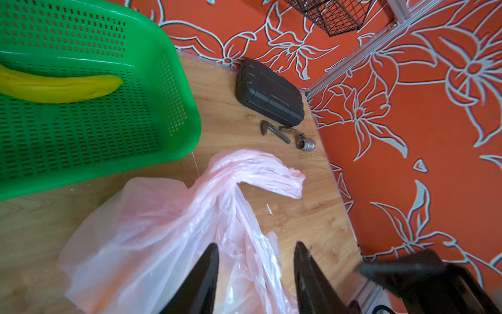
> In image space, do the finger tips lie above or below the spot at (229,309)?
above
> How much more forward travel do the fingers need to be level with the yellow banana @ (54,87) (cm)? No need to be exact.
21 cm
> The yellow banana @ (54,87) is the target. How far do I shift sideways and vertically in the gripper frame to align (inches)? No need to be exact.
left by 11 in, up by 2 in
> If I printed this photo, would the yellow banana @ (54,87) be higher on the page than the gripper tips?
yes
